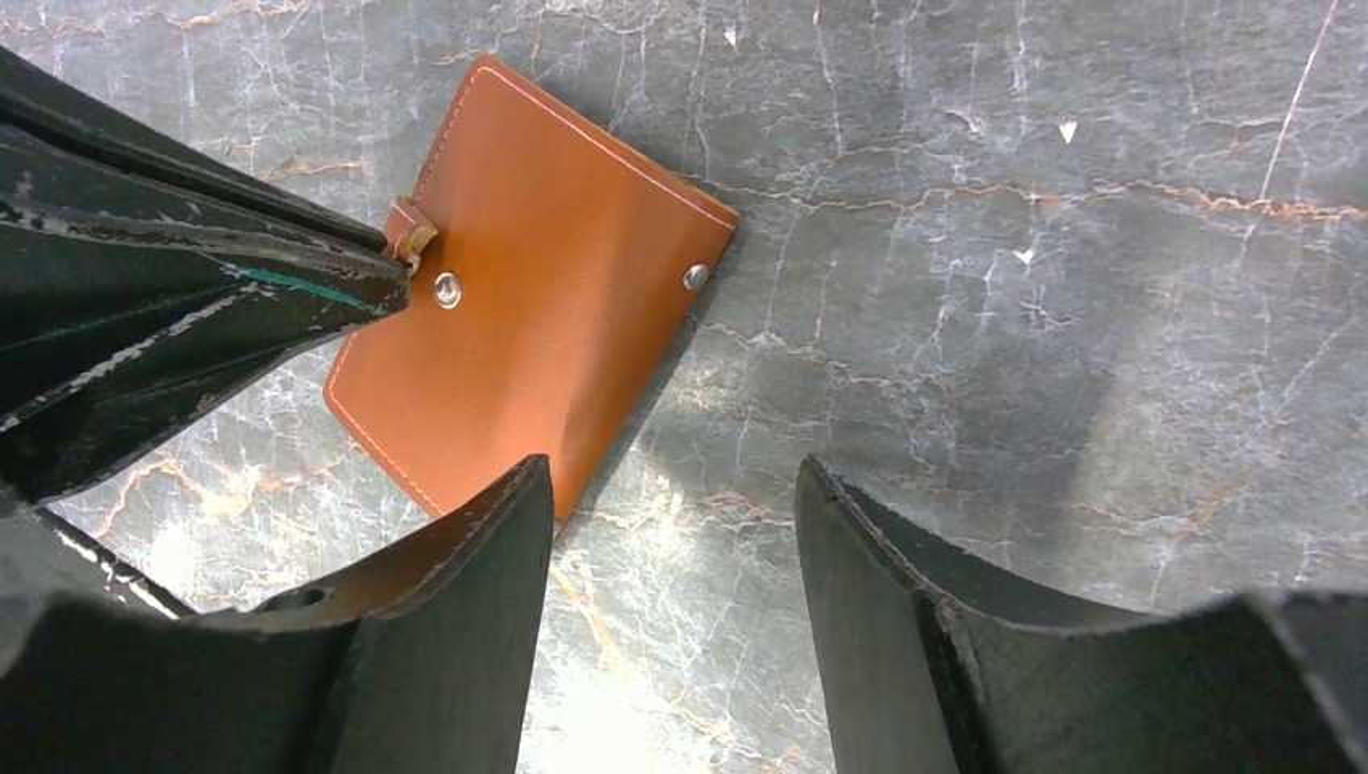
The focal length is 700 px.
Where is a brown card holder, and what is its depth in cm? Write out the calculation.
Position in the image: (496, 379)
Endpoints: (408, 491), (610, 135)
Span in the image = √((610 - 408)² + (491 - 135)²) = 409 px
Physical span ≈ 10.5 cm
Distance = focal length · physical span / span in the image = 700 · 10.5 / 409 = 18.0 cm
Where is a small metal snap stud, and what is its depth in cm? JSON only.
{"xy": [449, 282], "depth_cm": 17.3}
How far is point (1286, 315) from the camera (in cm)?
12.0
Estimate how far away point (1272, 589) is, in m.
0.125
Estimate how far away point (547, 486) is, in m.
0.139
